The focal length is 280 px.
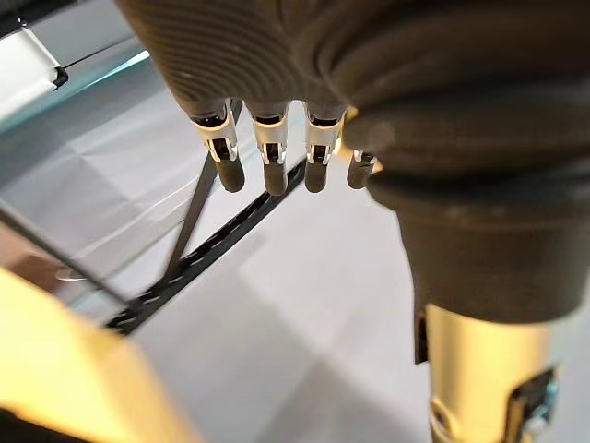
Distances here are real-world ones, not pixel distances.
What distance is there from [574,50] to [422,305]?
0.272ft

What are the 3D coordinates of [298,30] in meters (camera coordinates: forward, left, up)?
(0.074, 0.001, 0.053)

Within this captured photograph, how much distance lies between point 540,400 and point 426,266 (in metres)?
0.07

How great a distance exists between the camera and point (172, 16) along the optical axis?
0.08 m

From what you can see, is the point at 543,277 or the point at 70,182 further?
the point at 70,182

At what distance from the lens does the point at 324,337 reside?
68.4 cm

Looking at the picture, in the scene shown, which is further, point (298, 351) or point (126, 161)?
point (126, 161)

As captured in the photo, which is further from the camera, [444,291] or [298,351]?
[298,351]

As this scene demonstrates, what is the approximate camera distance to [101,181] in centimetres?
100.9

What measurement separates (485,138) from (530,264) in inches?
1.63

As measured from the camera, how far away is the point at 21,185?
94.2 cm

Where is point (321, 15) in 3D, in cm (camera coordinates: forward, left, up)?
(6.7, -0.5, 5.2)

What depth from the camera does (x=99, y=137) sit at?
3.467ft

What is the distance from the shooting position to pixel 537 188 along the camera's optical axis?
0.09 metres

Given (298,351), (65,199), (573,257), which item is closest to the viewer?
(573,257)

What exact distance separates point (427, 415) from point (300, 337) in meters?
0.31

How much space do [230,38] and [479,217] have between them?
0.332 feet

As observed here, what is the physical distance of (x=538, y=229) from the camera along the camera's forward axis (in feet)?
0.28

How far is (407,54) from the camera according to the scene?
0.06m

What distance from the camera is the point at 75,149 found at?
102.0 cm

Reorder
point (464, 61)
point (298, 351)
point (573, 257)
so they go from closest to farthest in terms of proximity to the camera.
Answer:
point (464, 61)
point (573, 257)
point (298, 351)

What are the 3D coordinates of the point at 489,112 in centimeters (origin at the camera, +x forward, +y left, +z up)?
(7.9, -5.4, 3.3)

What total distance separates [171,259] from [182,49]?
51.6 cm
